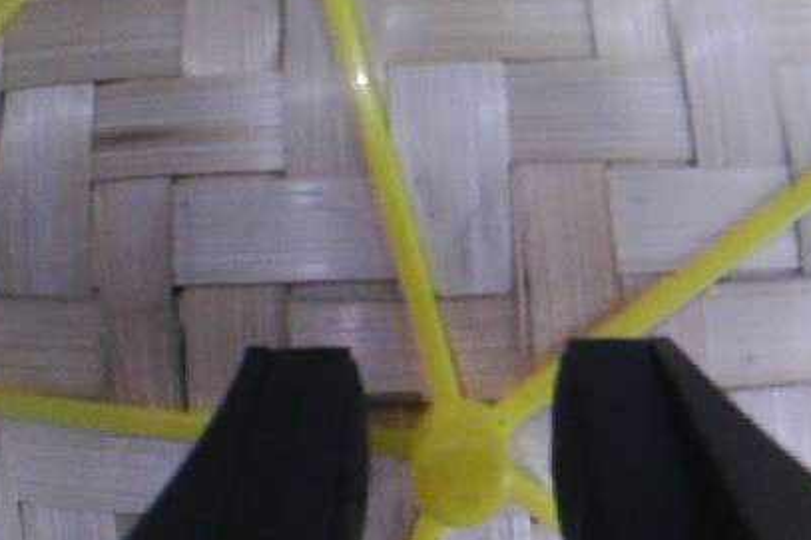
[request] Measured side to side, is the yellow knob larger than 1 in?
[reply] No
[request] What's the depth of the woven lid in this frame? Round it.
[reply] Approx. 6 in
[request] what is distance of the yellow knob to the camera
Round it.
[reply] Approx. 5 in
